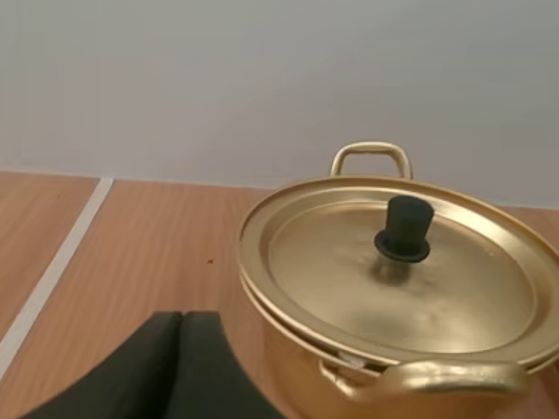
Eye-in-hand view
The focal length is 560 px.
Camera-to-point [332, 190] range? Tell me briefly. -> The camera is 34.8 cm from point [332, 190].
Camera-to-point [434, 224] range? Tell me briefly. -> The camera is 32.7 cm from point [434, 224].
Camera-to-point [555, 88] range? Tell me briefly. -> The camera is 45.0 cm from point [555, 88].
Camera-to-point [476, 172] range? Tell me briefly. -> The camera is 48.5 cm from point [476, 172].
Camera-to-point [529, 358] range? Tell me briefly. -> The camera is 22.6 cm from point [529, 358].
